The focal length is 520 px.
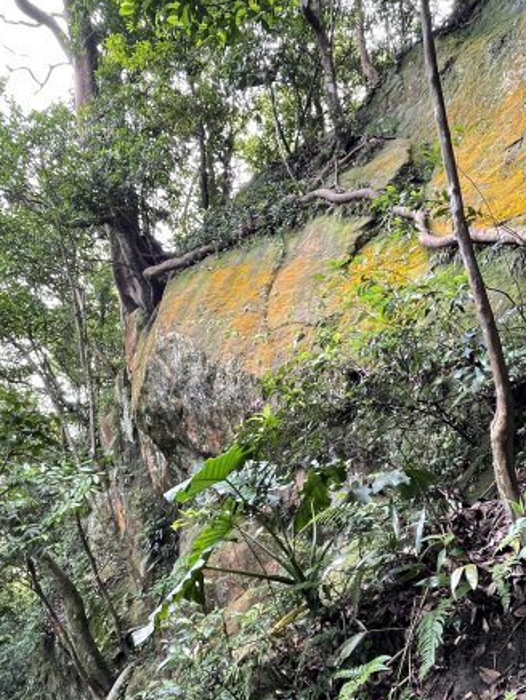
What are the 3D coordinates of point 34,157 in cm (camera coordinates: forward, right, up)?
(670, -287, 240)

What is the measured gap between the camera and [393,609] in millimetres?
2402

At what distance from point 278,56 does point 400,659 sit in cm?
762

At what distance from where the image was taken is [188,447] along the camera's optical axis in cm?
645

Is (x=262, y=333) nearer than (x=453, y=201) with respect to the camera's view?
No

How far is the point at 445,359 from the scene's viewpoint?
3.09 meters

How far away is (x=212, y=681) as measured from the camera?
9.41ft

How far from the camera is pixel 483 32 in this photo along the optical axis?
6447 mm

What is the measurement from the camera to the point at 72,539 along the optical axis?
8.57m

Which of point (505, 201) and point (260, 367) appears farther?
point (260, 367)

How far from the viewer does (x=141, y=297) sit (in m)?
8.94

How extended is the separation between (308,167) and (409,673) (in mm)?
7152

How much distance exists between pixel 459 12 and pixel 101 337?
7.67 m

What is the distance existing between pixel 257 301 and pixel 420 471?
4.01 meters

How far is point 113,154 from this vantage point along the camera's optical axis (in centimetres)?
719

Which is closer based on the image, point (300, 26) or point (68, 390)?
point (300, 26)

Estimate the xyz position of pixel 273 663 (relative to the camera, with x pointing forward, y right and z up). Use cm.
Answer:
(265, 6, -166)

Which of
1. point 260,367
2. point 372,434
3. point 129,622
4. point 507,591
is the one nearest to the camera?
point 507,591

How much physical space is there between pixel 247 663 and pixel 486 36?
6.85 metres

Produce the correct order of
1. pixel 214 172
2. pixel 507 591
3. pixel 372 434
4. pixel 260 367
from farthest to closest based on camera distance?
pixel 214 172
pixel 260 367
pixel 372 434
pixel 507 591

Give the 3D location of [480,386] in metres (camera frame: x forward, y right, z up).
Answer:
(2.81, 1.14, -0.20)

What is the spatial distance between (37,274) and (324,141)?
15.1 ft

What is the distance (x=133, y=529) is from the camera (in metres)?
7.64
